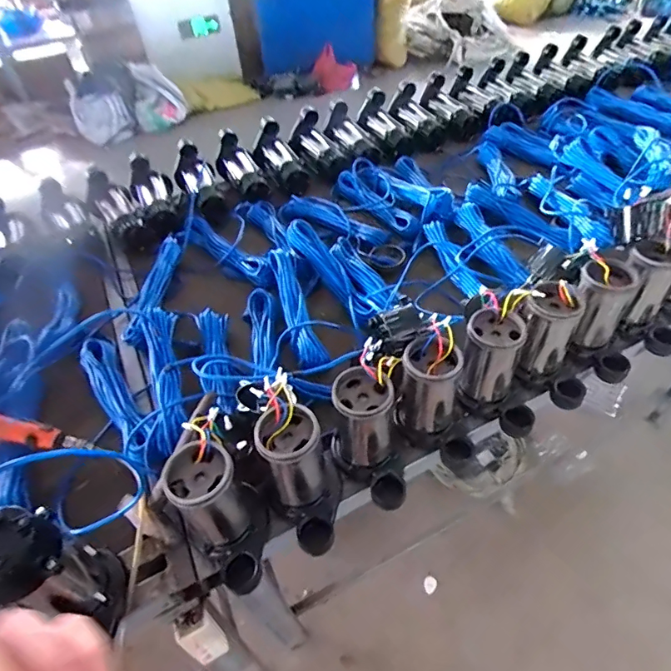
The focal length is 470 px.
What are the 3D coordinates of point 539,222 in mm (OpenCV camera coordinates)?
(533, -295, 1218)

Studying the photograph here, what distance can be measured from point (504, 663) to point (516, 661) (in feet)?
0.119

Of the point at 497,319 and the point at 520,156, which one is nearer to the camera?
the point at 497,319

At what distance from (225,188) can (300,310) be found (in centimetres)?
61.5

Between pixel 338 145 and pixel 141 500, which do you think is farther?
pixel 338 145

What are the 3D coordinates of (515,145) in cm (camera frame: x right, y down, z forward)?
(60.5, -63.9, 156.2)

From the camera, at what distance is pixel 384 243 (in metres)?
1.235

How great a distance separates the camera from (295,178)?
4.679 ft

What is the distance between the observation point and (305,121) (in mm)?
1527

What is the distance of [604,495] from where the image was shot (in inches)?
58.48

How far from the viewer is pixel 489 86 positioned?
6.019 feet

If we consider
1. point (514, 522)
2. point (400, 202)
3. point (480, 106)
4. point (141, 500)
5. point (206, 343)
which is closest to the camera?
point (141, 500)

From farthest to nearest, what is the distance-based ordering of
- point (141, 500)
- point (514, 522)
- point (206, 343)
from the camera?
1. point (514, 522)
2. point (206, 343)
3. point (141, 500)

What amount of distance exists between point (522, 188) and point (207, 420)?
1.117 m

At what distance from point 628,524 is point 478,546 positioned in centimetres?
45.8

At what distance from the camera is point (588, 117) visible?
5.187 ft

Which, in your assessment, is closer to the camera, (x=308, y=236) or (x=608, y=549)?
(x=308, y=236)

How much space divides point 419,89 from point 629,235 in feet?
3.667

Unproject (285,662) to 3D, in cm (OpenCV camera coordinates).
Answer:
(-13.8, 89.6, 127.5)

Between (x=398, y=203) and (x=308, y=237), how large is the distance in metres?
0.310

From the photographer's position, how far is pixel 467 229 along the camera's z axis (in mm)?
1221

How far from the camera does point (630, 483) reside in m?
1.782

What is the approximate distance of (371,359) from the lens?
0.782 m
